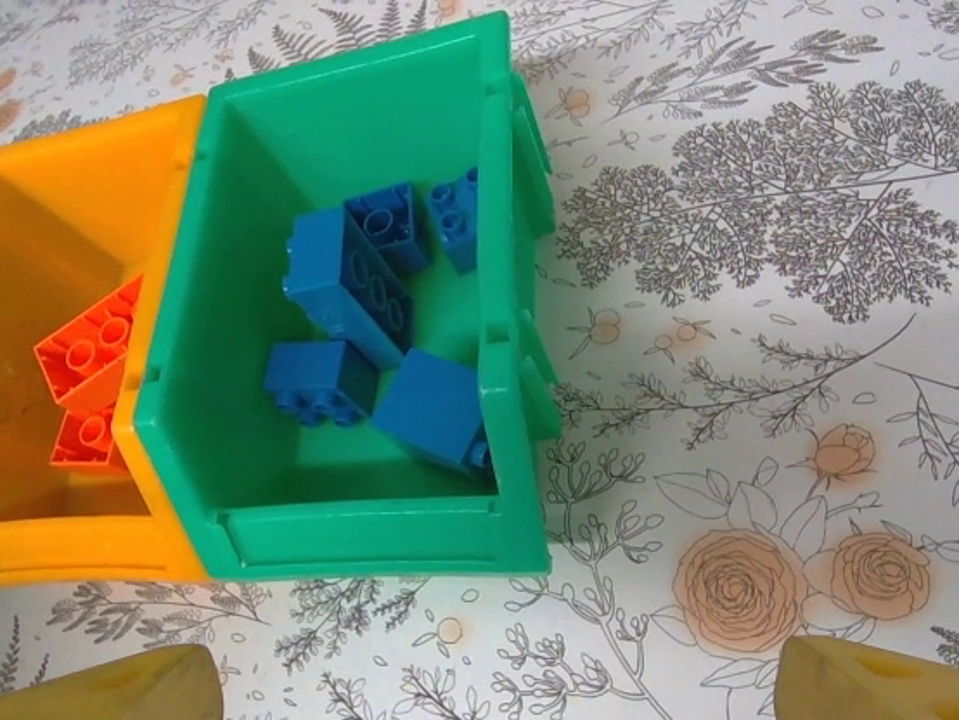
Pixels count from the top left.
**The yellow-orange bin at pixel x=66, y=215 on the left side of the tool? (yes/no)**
yes

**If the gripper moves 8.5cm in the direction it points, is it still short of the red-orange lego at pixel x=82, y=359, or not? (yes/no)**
yes

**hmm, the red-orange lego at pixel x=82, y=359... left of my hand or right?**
left

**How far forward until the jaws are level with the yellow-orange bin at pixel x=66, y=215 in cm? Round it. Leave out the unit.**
25

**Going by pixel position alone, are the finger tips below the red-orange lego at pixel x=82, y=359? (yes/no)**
yes

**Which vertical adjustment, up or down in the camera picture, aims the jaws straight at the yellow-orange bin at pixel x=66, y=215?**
up

